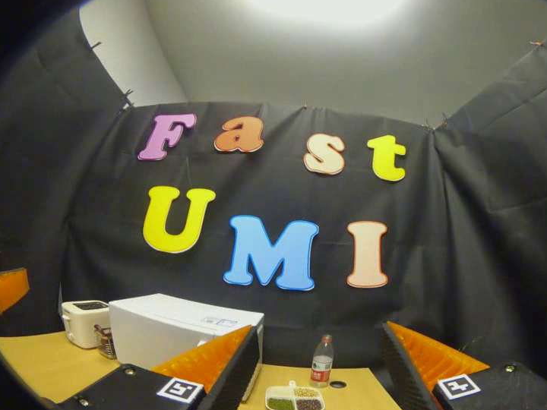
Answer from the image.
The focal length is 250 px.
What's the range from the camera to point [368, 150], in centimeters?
102.4 cm.

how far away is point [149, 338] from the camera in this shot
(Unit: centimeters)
48.4 cm.

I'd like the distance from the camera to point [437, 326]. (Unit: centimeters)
66.5 cm.

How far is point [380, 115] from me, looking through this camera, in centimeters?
109.5 cm.

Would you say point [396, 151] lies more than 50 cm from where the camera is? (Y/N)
Y.

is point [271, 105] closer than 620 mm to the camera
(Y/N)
N.

